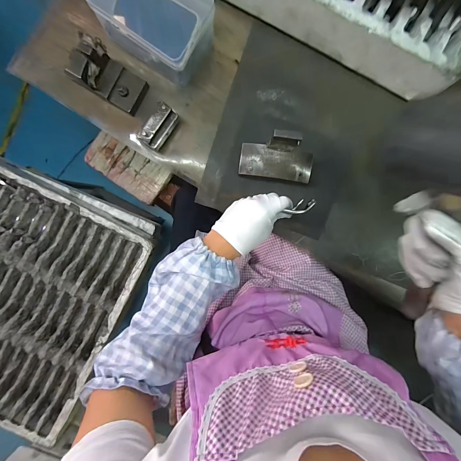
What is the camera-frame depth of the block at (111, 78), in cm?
41.9
